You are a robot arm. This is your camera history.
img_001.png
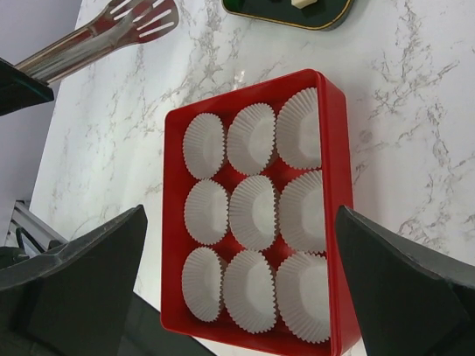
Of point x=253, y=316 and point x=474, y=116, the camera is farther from point x=253, y=316.
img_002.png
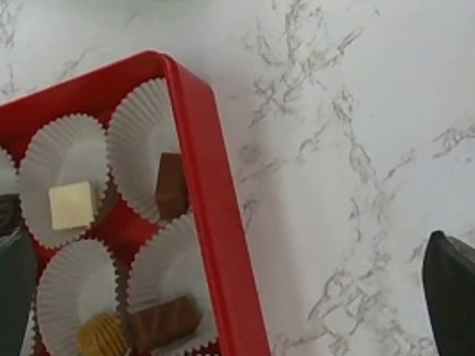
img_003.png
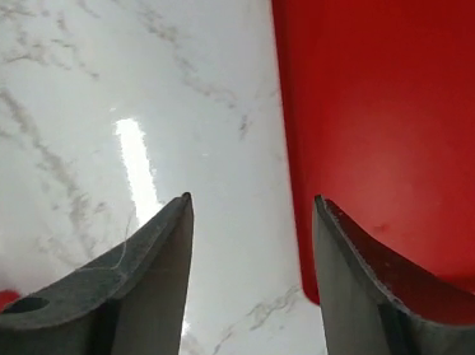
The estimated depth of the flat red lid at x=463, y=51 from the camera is 24.3 cm.
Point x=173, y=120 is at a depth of 27.2 cm.
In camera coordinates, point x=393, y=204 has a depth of 26.8 cm.
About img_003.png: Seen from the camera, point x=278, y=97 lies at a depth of 26.2 cm.
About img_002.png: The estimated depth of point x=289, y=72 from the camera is 42.1 cm.
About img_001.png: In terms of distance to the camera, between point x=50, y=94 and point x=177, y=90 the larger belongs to point x=177, y=90.
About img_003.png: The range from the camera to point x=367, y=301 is 7.7 cm.
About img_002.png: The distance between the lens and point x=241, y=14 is 43.8 cm.
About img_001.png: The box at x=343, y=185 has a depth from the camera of 30.4 cm.
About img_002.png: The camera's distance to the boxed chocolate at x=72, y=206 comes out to 43.4 cm.
